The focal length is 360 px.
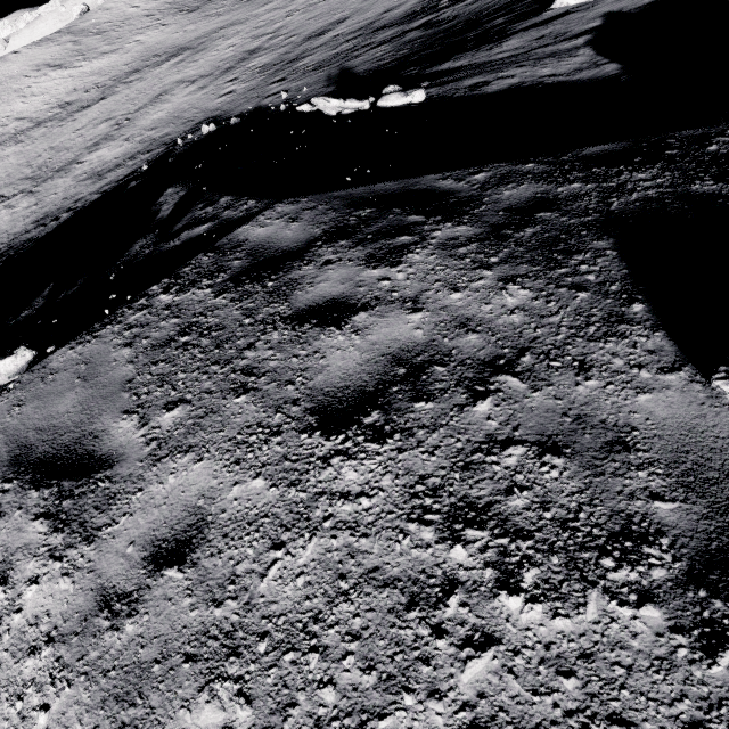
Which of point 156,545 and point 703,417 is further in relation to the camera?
point 156,545

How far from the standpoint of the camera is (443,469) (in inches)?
83.5

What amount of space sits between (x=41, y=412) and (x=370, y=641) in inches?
134

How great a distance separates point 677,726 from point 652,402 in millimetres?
1424

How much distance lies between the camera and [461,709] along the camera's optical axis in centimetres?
154

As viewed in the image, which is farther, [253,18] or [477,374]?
[253,18]

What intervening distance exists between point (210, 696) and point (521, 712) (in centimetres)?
143

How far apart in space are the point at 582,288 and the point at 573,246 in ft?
1.92

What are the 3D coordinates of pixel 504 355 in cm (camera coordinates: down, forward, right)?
(-6, 251, 96)

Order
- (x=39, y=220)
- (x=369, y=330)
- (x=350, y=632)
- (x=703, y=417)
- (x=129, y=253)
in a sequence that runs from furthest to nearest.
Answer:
(x=39, y=220) → (x=129, y=253) → (x=369, y=330) → (x=703, y=417) → (x=350, y=632)

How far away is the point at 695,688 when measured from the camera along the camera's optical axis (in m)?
1.42

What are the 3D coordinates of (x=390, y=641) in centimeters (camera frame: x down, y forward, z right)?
(131, 172, 12)

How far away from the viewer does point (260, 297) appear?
356 centimetres

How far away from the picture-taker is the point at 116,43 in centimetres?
4938

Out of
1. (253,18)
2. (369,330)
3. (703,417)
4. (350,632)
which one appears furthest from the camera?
(253,18)

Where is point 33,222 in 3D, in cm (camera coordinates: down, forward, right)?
(-889, 2284, -2074)

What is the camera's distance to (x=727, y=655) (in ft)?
4.74

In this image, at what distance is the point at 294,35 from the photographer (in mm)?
28219

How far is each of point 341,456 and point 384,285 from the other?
1624 mm

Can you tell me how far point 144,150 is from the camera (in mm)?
23625

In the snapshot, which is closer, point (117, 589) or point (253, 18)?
point (117, 589)

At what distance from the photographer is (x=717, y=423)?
1939 millimetres

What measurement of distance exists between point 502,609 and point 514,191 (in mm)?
3855
